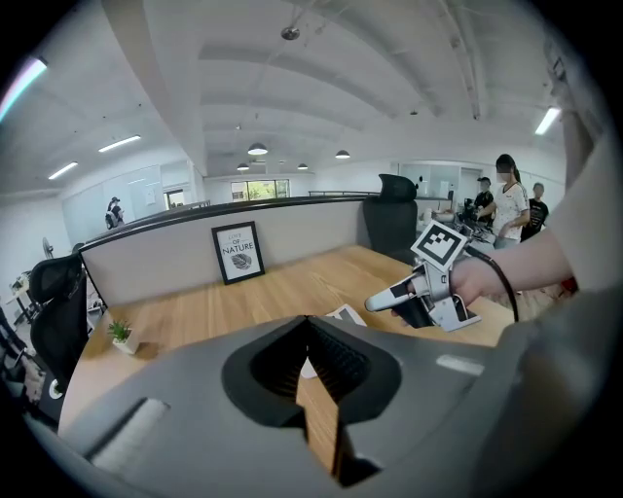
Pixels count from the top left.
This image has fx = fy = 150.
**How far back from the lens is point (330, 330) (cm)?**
8.2

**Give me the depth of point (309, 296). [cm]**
42.9

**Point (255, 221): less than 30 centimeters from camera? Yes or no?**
No.

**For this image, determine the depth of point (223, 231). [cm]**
46.8

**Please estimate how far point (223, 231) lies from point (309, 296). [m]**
0.361

